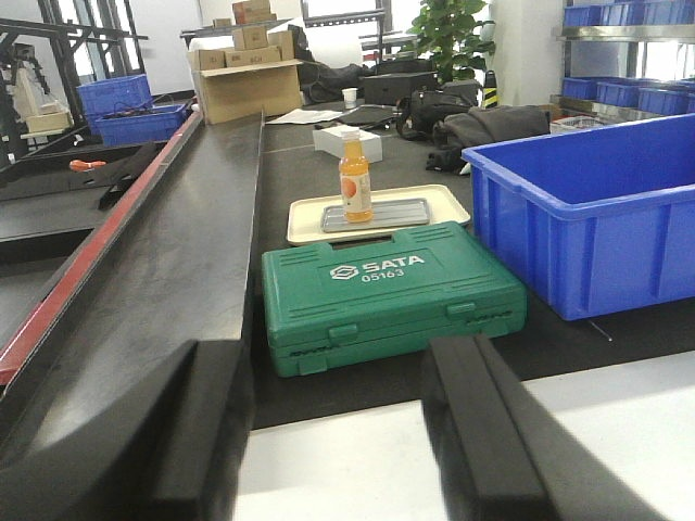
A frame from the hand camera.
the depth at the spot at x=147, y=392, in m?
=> 0.095 metres.
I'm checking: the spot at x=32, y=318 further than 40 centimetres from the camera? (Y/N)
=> Y
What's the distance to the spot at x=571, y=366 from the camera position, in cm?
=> The depth is 69.8 centimetres.
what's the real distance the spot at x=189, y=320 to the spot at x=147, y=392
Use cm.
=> ~73.3 centimetres
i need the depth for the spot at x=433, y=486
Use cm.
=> That's 56.0 centimetres.
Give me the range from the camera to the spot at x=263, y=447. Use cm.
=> Maybe 63.9 centimetres.
